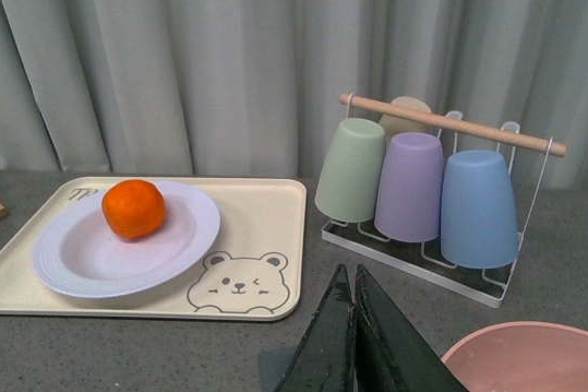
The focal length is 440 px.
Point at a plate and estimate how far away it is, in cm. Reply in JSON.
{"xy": [75, 264], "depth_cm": 52.1}
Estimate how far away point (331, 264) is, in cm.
54.1
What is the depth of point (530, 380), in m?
0.344
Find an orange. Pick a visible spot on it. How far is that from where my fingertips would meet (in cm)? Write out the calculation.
Where the fingertips would meet: at (337, 275), depth ≈ 10.0 cm
Orange: at (134, 209), depth ≈ 54.6 cm
Forward = object depth − fingertip depth = 54.6 − 10.0 = 44.6 cm
Right of the fingertips ≈ -22.1 cm
Down from the fingertips ≈ 1.7 cm
Straight-line distance = √(forward² + right² + down²) = √(44.6² + (-22.1)² + 1.7²) = 49.8 cm
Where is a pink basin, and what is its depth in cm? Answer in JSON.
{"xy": [543, 370], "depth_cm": 34.1}
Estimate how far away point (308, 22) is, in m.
0.617
